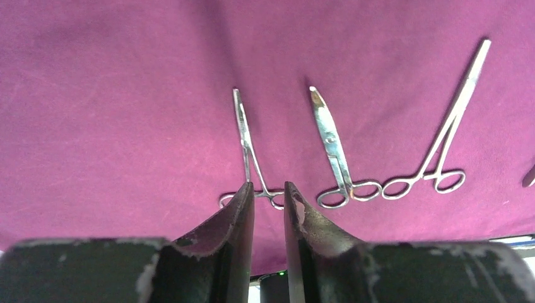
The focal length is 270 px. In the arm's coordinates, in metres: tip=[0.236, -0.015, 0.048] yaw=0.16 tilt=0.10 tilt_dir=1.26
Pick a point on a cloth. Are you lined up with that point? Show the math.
Cloth: at (123, 69)
Where the gripper would land: (265, 137)
Error right in the picture ~ -0.069 m
Error up in the picture ~ 0.053 m
Picture right, in the arm's axes = (cos(yaw), sin(yaw)) = (cos(0.16), sin(0.16)) = (0.987, 0.159)
Picture up, in the arm's axes = (-sin(yaw), cos(yaw)) = (-0.159, 0.987)
Move = error right * picture right + error up * picture up = -0.069 * (0.987, 0.159) + 0.053 * (-0.159, 0.987) = (-0.077, 0.041) m
Target = tip + move = (0.236, -0.015) + (-0.077, 0.041) = (0.159, 0.026) m
Length of the move = sqrt((-0.077)**2 + 0.041**2) = 0.087 m
Lined up (within 0.02 m)? 0.087 >= 0.02, so no
